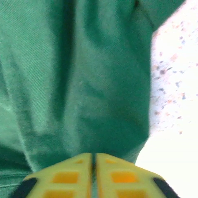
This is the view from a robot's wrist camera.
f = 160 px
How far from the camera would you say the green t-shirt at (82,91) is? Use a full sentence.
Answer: The camera's distance to the green t-shirt at (82,91) comes out to 10.2cm.
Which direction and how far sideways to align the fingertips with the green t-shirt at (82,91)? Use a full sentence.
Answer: Measured sideways from the fingers, the position of the green t-shirt at (82,91) is 0.7cm left.
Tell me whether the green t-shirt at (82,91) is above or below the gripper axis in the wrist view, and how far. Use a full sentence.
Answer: In the tool frame, the up-or-down offset from the tool line to the green t-shirt at (82,91) is 3.2cm up.
